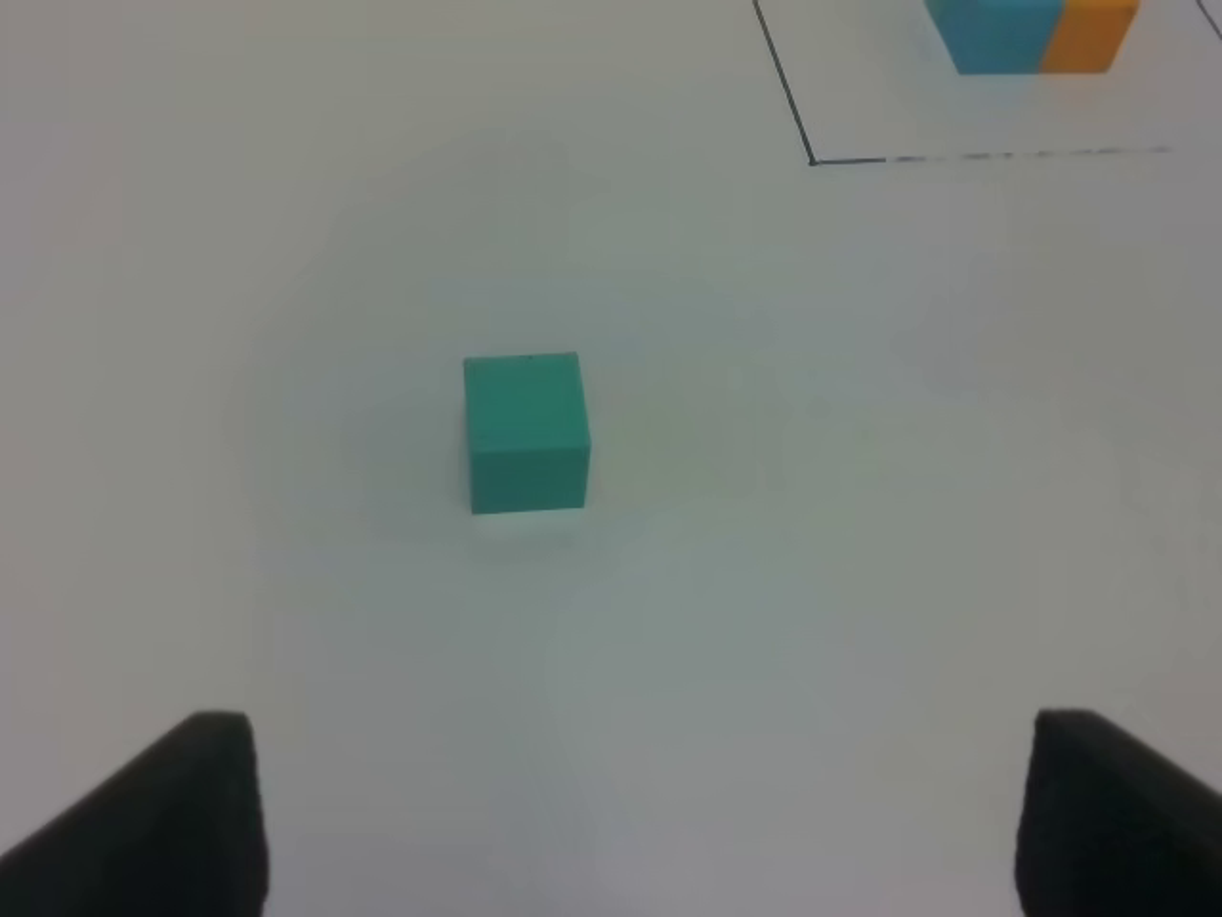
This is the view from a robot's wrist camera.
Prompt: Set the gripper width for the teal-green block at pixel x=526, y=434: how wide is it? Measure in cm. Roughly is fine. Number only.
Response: 4

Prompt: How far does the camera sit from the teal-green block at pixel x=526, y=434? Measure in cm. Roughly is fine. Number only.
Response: 38

